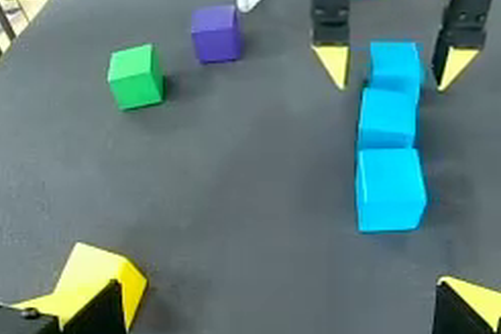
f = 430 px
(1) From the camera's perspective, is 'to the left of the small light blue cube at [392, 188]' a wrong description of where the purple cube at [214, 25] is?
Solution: no
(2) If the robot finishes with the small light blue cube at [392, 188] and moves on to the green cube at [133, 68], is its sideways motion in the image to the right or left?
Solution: left
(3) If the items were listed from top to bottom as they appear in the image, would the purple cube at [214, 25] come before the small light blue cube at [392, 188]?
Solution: yes
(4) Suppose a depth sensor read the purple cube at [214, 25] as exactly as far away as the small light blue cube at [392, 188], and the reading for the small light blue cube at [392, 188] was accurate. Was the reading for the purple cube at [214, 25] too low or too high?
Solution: too low
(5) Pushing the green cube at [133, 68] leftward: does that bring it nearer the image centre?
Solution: no
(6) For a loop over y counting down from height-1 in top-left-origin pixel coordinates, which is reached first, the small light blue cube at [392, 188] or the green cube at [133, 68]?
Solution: the small light blue cube
